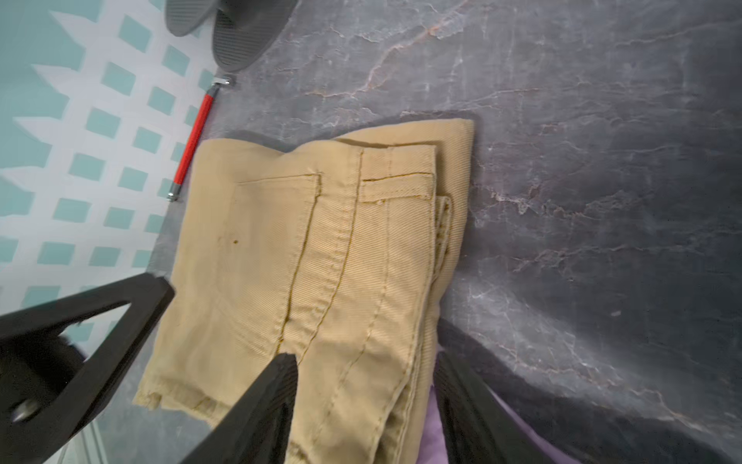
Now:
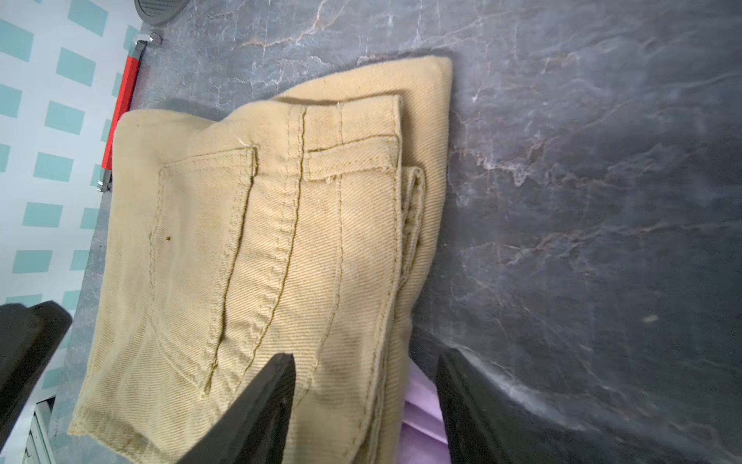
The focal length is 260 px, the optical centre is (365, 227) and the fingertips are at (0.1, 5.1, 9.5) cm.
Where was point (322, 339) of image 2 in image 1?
[371, 318]
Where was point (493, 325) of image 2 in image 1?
[501, 317]
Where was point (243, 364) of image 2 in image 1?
[308, 335]
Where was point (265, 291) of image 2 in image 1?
[326, 283]
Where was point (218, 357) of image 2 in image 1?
[285, 333]
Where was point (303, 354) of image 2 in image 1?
[357, 329]
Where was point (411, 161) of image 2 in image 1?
[442, 192]
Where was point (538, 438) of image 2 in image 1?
[534, 405]
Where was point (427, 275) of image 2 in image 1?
[452, 276]
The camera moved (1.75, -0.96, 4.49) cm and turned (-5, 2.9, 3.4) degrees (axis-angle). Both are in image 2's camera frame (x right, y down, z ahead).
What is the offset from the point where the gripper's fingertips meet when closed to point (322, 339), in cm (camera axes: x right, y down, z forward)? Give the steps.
Match in image 1: (371, 318)
Lens distortion: small
Corrected for the turn = (371, 318) rotated by (5, -2.9, -3.4) degrees = (362, 293)
Parallax in y = 293 - 339 = -46 px
Pixels from centre = 293 - 227 = 66 px
Depth = (focal length * move down - pixels from centre * move ahead) / parallax = (260 * (-0.96) - 66 * 4.49) / (-46) = (-249.6 - 296.34) / (-46) = -545.94 / (-46) = 11.9 cm
Right of the camera: about -2.0 cm
Down from the camera: about 4.8 cm
Offset = (right, down, depth) - fingertips = (-2.0, 4.8, 11.9) - (0.1, 5.1, 9.5) = (-2.1, -0.3, 2.4) cm
If I closed now, would that point be between the fingertips? no
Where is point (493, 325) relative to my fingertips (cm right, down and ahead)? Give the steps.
Match in image 1: (501, 317)
Lens distortion: small
Corrected for the turn = (501, 317) rotated by (5, -2.9, -3.4) degrees = (486, 283)
Parallax in y = 283 - 325 = -42 px
Pixels from centre = 283 - 227 = 56 px
Depth = (focal length * move down - pixels from centre * move ahead) / parallax = (260 * (-0.96) - 56 * 4.49) / (-42) = (-249.6 - 251.44) / (-42) = -501.04 / (-42) = 11.9 cm
Right of the camera: about 5.9 cm
Down from the camera: about 4.2 cm
Offset = (right, down, depth) - fingertips = (5.9, 4.2, 11.9) - (0.1, 5.1, 9.5) = (5.8, -0.9, 2.4) cm
If I closed now, would that point be between the fingertips? no
